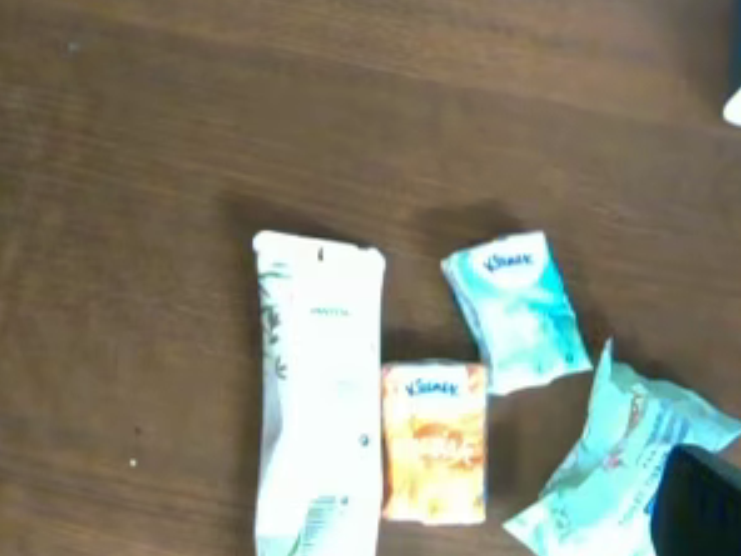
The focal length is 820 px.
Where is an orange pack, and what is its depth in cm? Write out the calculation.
Position in the image: (434, 391)
Endpoints: (434, 361), (434, 524)
Apparent size = 524 - 361 = 163 px
Actual size ≈ 7.8 cm
Depth = focal length × actual size / apparent size = 820 × 7.8 / 163 = 39.2 cm
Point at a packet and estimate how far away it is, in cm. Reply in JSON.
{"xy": [584, 529], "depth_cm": 36.9}
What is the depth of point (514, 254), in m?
0.414
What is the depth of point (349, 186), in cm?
45.8
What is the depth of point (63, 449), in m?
0.427
